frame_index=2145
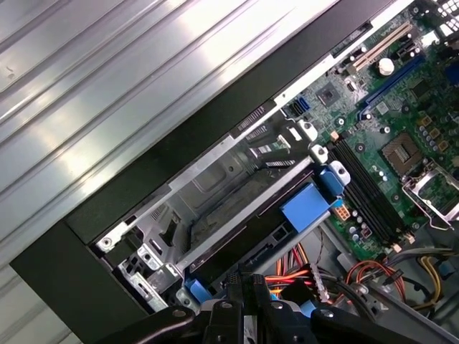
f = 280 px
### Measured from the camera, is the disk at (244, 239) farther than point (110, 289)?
Yes

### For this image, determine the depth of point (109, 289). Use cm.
It's 14.8 centimeters away.

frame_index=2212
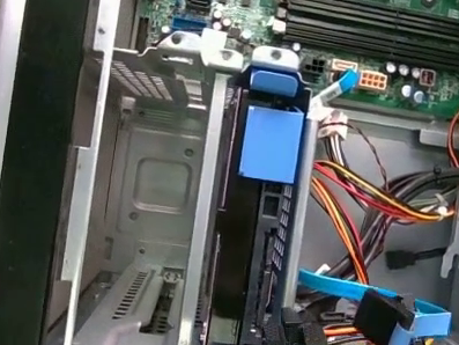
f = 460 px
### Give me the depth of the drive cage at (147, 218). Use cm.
Roughly 31.9 centimeters from the viewpoint.

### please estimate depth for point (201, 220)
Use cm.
Somewhere near 17.0 centimeters.

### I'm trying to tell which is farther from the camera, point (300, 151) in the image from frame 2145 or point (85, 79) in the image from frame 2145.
The more distant is point (85, 79) in the image from frame 2145.

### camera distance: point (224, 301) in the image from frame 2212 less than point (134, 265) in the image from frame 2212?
Yes

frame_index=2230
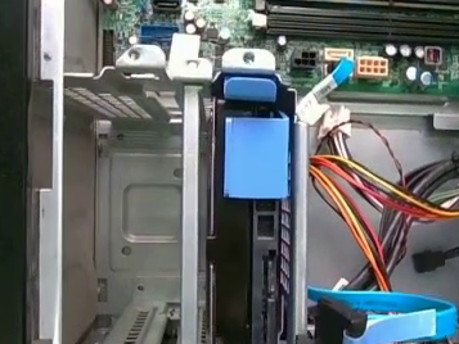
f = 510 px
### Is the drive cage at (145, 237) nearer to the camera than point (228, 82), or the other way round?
Point (228, 82) is in front.

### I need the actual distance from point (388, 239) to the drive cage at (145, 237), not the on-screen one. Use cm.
Somewhere around 14.6 centimeters.

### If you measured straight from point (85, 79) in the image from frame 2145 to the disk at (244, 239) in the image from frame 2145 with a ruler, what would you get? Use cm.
Looks like 25.8 centimeters.

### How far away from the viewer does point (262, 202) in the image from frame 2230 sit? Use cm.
The depth is 16.9 centimeters.

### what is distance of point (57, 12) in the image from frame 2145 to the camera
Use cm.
Approximately 30.2 centimeters.

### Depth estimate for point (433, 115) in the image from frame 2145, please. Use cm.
Roughly 33.7 centimeters.

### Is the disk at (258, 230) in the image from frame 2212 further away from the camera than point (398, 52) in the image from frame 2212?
No

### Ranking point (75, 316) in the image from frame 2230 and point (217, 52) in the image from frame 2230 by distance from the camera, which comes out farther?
Probably point (217, 52) in the image from frame 2230.

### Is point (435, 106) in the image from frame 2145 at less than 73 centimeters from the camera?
Yes

